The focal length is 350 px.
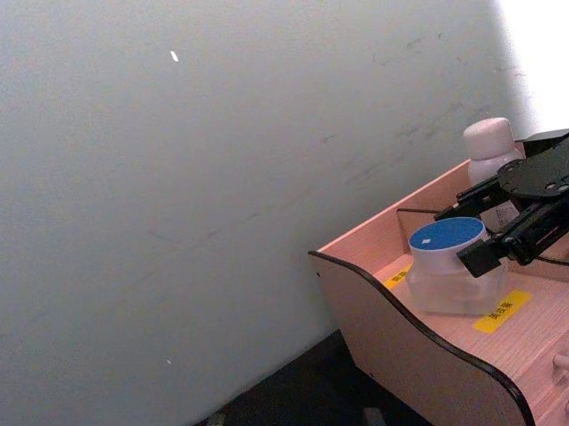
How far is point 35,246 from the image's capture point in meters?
0.33

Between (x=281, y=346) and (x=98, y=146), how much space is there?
307 millimetres

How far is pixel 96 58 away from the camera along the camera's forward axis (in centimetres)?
31.5

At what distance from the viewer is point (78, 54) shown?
0.31 metres

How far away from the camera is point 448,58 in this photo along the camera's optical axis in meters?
0.43

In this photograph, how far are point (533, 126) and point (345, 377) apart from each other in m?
0.44

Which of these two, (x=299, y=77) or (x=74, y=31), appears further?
(x=299, y=77)

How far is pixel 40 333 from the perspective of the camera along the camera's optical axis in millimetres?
345

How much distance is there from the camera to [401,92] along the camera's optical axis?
421 mm

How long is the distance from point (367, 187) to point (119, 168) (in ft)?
0.91

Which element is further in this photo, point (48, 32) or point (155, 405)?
point (155, 405)

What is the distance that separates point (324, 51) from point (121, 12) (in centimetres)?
20.2

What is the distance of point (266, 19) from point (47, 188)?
26.7 centimetres

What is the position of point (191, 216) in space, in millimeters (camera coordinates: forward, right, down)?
(370, -98, 4)

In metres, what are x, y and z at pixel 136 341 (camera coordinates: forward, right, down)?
(0.377, -0.158, 0.138)

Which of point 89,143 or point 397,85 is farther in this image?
point 397,85

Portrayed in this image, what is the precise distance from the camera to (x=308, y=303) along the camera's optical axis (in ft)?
1.45

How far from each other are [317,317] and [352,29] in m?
0.34

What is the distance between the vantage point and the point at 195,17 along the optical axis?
1.094 feet

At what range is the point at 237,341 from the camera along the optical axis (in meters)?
0.42

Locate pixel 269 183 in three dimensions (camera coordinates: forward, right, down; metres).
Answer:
(0.391, -0.016, -0.033)
